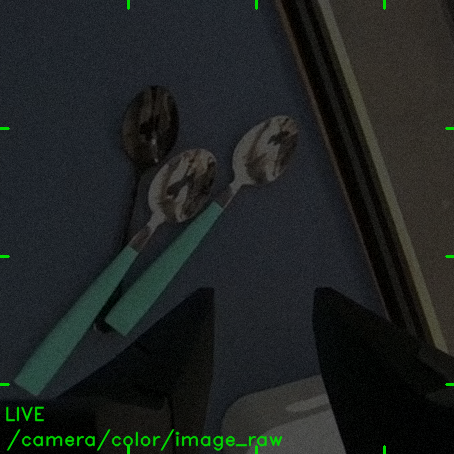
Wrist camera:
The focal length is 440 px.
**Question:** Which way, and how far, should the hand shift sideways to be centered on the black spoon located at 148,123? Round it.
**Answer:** 7 centimetres left

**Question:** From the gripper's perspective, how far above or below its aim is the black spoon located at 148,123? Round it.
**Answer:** 3 centimetres up

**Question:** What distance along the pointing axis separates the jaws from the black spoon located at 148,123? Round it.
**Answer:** Approx. 21 centimetres

